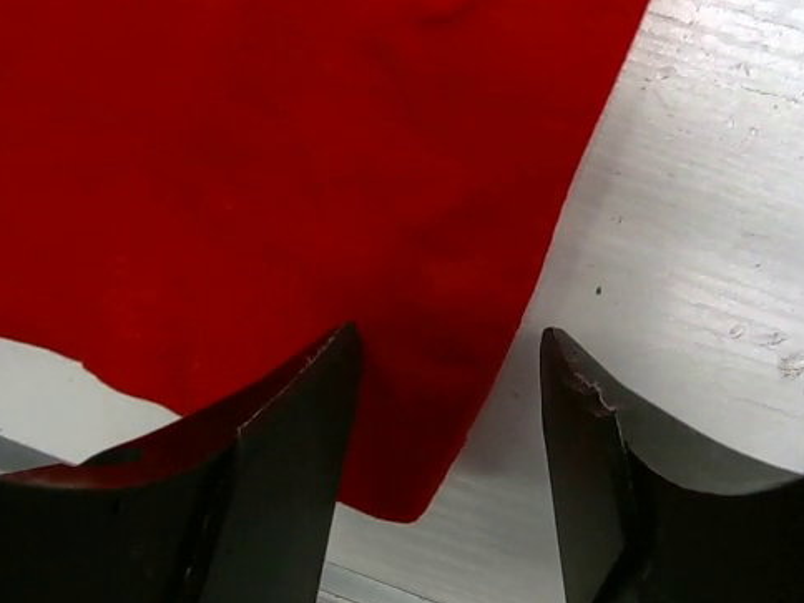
What's the approach-axis offset to the red cloth at (x=266, y=103) from the fingertips, in inches? Spell it out.
=> two inches
The red cloth at (x=266, y=103) sits on which side of the fingers, left or right?
=> left
